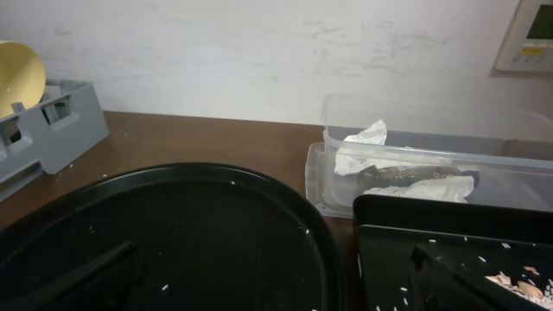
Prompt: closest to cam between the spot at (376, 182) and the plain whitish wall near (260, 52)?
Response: The spot at (376, 182)

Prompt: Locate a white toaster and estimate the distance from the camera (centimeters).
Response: No white toaster visible

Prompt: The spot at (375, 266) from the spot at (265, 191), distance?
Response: Approx. 17.0 cm

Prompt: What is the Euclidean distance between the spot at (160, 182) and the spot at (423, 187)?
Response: Approx. 37.0 cm

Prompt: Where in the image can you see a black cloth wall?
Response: Not in this picture

